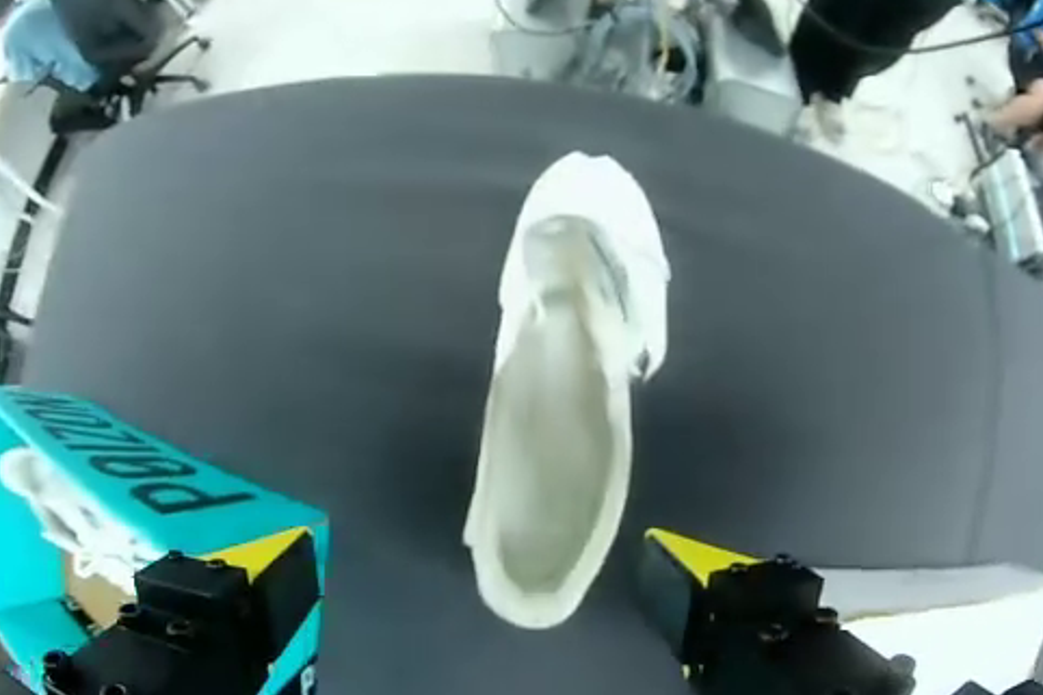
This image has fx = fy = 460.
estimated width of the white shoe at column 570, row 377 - 3 inches
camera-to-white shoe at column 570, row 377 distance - 8 inches
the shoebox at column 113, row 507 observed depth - 7 inches
